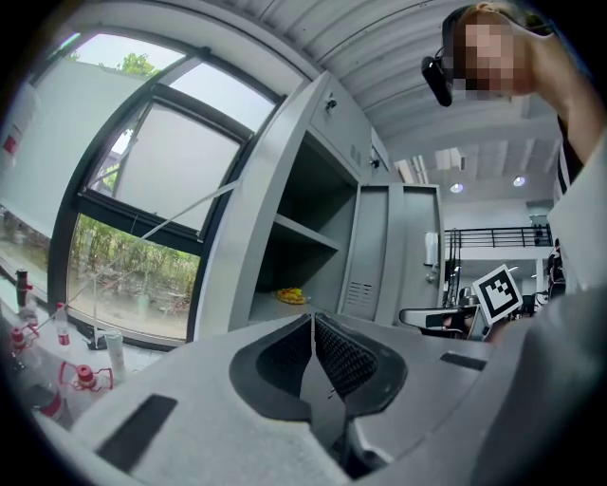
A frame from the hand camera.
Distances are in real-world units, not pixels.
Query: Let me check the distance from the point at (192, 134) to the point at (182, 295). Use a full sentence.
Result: The point at (182, 295) lies at a distance from the point at (192, 134) of about 104.7cm.
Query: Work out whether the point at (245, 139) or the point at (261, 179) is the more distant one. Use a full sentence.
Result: Comparing the point at (245, 139) with the point at (261, 179), the object at greater depth is the point at (245, 139).
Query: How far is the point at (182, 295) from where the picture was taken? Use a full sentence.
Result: From where the picture was taken, the point at (182, 295) is about 67.8cm away.
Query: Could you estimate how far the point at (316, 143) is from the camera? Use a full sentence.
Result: The range from the camera to the point at (316, 143) is 32.7cm.
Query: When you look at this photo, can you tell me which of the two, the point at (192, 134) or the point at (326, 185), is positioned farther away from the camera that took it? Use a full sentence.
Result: Depth comparison of the point at (192, 134) and the point at (326, 185): the farther is the point at (192, 134).
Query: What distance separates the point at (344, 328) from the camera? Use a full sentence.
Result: Seen from the camera, the point at (344, 328) lies at a depth of 7.9cm.
